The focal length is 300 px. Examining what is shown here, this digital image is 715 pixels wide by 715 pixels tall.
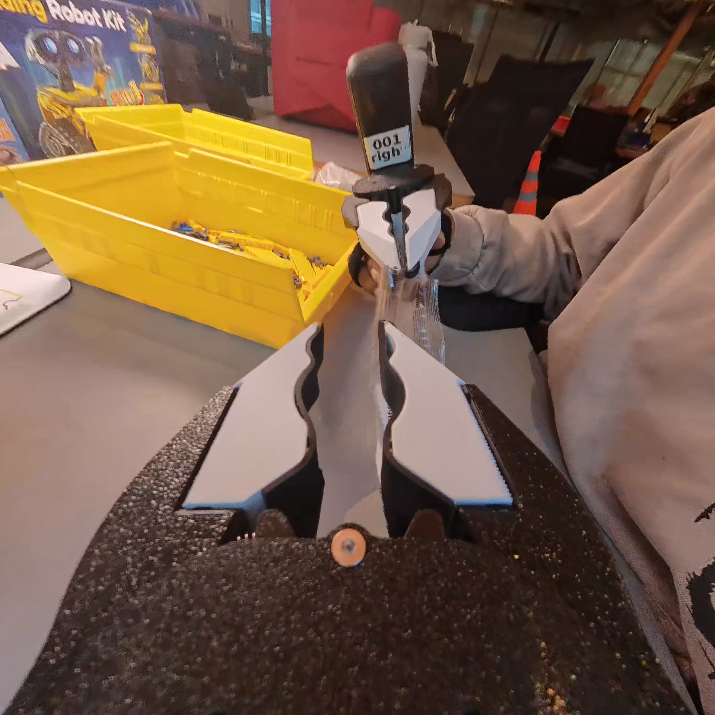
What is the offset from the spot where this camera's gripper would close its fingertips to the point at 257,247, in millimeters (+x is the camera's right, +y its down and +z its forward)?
(-137, -137, 258)

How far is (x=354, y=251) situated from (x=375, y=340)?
3.96 inches

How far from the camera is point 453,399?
0.091 meters

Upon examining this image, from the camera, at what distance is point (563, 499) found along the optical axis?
64 mm

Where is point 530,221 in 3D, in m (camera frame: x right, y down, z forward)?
(0.224, -0.176, 0.387)

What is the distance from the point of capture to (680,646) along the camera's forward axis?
0.594 feet

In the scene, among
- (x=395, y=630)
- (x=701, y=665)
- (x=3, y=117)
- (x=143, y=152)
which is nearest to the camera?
(x=395, y=630)

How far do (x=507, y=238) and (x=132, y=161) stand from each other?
46.2 centimetres

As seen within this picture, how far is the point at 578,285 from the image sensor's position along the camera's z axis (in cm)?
39.3

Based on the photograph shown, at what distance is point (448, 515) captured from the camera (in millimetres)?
64

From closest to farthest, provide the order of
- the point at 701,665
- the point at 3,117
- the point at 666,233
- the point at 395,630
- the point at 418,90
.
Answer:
1. the point at 395,630
2. the point at 701,665
3. the point at 666,233
4. the point at 3,117
5. the point at 418,90

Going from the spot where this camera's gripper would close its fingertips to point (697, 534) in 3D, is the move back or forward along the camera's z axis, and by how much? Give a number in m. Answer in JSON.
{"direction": "forward", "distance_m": 0.020}

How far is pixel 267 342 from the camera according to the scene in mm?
297

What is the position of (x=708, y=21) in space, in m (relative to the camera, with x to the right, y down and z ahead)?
(4.688, -4.484, 4.002)

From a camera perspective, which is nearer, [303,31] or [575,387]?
[575,387]

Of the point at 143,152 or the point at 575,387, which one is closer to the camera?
the point at 575,387

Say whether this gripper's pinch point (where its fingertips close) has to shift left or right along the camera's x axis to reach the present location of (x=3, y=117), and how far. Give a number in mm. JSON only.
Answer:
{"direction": "left", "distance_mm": 463}

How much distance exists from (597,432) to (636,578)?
9.9cm

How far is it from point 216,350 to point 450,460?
27.1 centimetres

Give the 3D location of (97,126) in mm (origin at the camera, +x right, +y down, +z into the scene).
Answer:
(-379, -336, 437)

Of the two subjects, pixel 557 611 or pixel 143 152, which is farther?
pixel 143 152

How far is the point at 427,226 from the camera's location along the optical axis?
20.2 centimetres

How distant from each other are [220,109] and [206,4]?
6.650 feet

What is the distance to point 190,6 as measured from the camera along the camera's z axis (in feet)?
7.196

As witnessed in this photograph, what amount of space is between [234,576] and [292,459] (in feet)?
0.086

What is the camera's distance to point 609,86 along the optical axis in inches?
182.98

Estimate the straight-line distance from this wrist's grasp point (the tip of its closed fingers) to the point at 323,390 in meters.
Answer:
0.137
